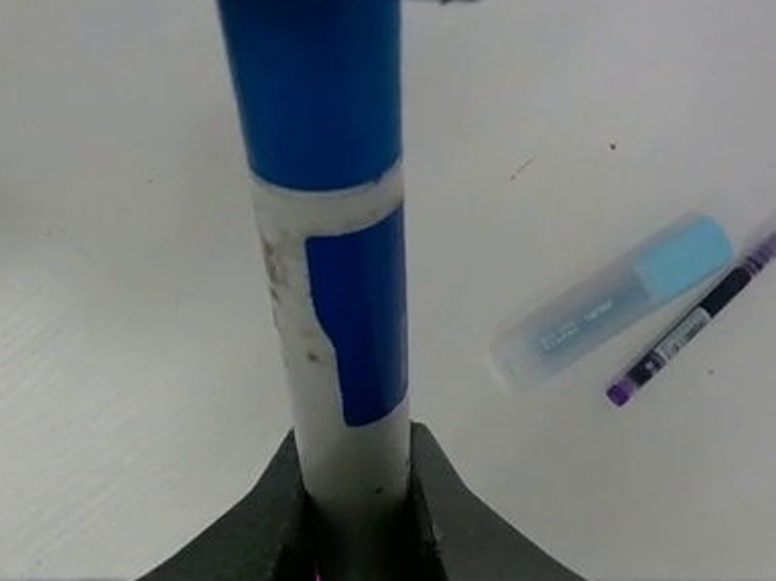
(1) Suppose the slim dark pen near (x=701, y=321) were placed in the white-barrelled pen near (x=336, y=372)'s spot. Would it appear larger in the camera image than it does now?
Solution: yes
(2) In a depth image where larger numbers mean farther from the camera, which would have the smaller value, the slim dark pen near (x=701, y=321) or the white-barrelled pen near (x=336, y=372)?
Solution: the white-barrelled pen
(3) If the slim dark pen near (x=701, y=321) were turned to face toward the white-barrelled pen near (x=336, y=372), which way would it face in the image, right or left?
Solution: left
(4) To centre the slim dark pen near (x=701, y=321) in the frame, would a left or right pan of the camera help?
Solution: right
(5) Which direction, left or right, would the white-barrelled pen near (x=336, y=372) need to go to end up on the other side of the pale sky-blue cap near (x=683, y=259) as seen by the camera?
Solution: right
